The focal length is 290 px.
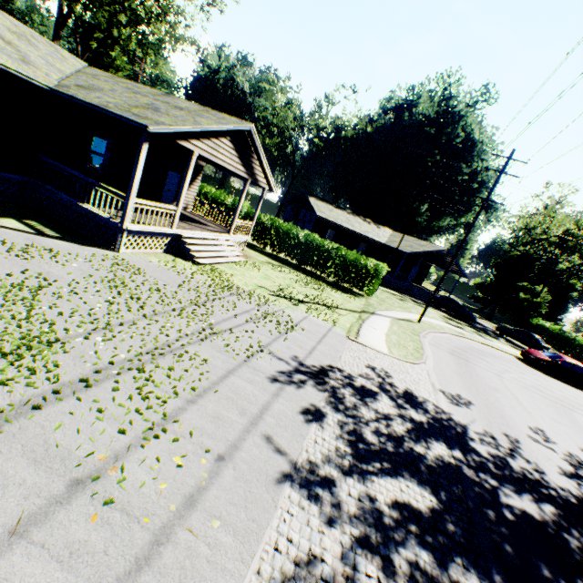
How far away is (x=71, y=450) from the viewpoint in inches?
147

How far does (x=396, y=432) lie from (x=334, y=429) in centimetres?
175

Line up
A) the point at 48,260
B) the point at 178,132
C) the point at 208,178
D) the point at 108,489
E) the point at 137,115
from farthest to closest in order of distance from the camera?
1. the point at 208,178
2. the point at 178,132
3. the point at 137,115
4. the point at 48,260
5. the point at 108,489

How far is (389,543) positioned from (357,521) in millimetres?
489

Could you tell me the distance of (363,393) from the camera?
26.2 feet

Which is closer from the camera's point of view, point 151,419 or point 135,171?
point 151,419

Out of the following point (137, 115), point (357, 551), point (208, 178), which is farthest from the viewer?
point (208, 178)

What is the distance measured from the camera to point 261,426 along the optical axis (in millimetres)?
5426

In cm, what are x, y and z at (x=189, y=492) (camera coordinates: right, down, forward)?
(-134, 263, 382)

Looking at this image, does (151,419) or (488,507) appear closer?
(151,419)

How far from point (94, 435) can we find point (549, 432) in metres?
14.5

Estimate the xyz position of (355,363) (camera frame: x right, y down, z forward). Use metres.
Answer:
(2.15, 2.42, 9.74)

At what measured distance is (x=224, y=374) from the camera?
6449 millimetres

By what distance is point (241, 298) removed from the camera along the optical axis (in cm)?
1141

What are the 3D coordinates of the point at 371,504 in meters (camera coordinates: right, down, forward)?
(1.28, 3.42, 4.69)

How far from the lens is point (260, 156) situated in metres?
15.7

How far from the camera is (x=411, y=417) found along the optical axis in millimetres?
7750

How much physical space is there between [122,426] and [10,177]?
12.1 meters

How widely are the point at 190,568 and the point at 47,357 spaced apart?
397cm

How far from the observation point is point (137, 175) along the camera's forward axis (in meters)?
10.0

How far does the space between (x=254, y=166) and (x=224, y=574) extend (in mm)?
16886

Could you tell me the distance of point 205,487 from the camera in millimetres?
3959
